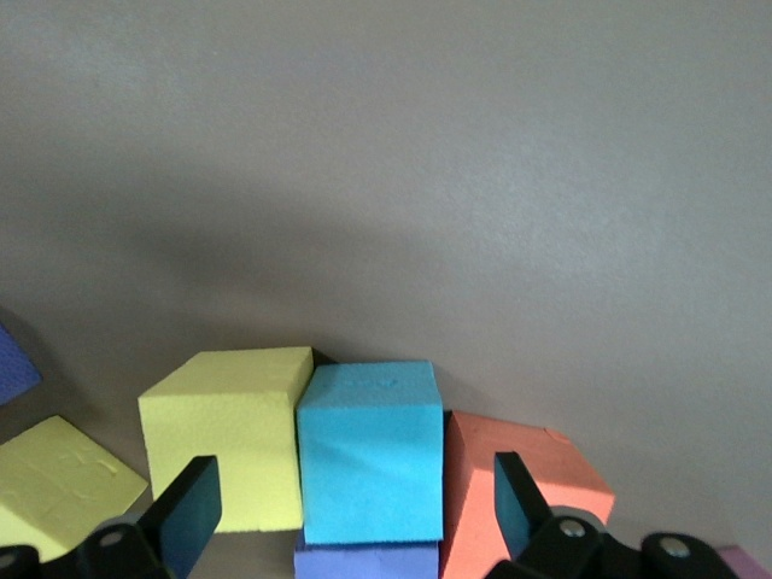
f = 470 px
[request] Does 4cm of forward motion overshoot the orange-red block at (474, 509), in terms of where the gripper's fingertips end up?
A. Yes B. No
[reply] A. Yes
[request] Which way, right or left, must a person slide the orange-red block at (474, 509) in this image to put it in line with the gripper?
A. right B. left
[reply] B. left
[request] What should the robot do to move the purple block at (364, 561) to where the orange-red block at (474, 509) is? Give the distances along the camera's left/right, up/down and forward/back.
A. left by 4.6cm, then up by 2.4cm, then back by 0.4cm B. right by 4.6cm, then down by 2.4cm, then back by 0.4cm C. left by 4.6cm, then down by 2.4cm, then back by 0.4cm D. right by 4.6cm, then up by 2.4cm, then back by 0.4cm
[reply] D. right by 4.6cm, then up by 2.4cm, then back by 0.4cm
